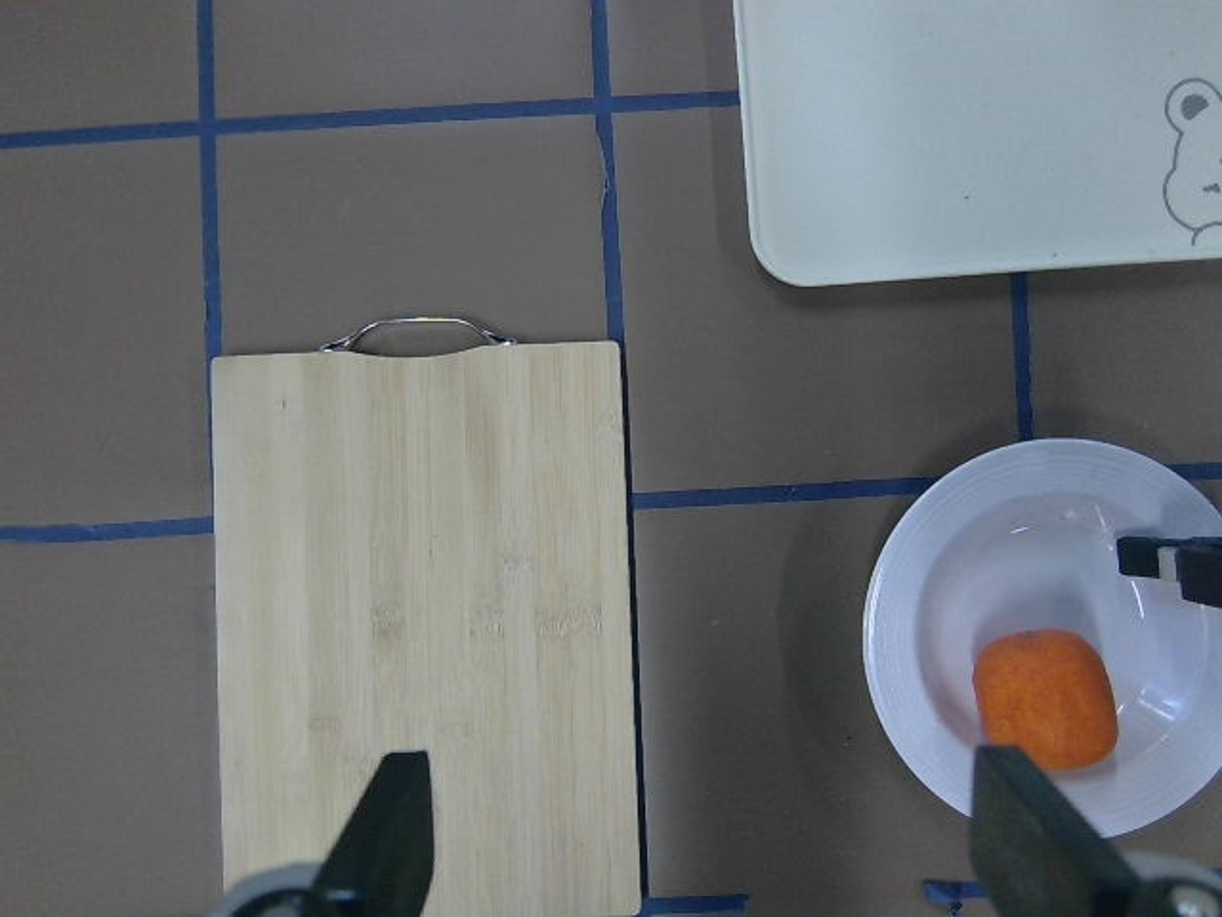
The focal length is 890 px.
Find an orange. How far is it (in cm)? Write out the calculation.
Position in the image: (1041, 682)
Endpoints: (1031, 631), (1059, 768)
Size in the image = √((1059 − 1031)² + (768 − 631)²) = 140 px
True size ≈ 7.3 cm
Distance = focal length × true size ÷ size in the image = 890 × 7.3 ÷ 140 = 46.4 cm
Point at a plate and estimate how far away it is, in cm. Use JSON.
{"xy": [1003, 549], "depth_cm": 51.9}
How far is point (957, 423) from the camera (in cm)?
53.4
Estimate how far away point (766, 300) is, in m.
0.54
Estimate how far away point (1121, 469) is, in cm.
50.3
